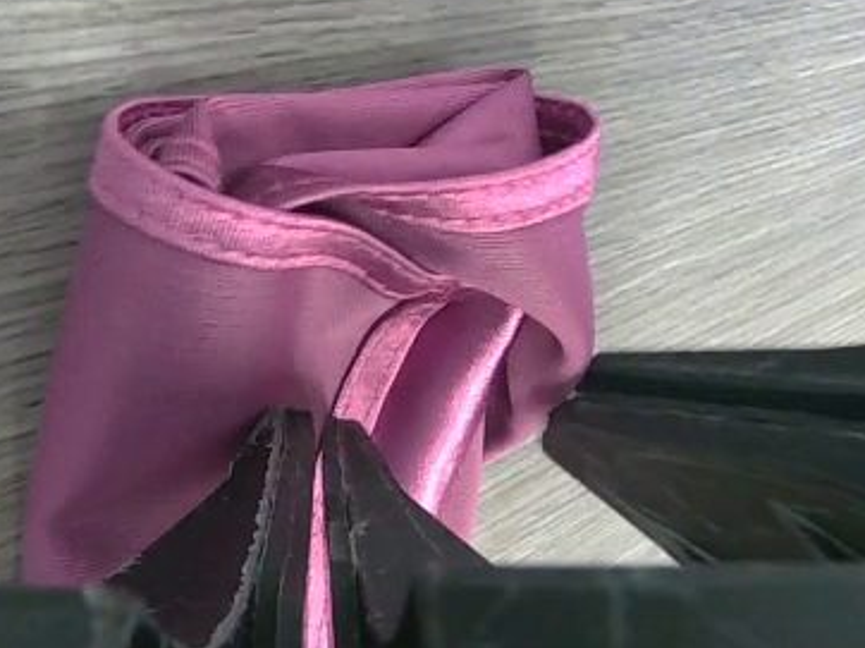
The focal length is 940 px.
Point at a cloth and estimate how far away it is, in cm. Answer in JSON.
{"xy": [362, 254], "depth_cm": 12.6}
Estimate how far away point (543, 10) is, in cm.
16.4
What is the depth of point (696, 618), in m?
0.033
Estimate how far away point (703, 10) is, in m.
0.193
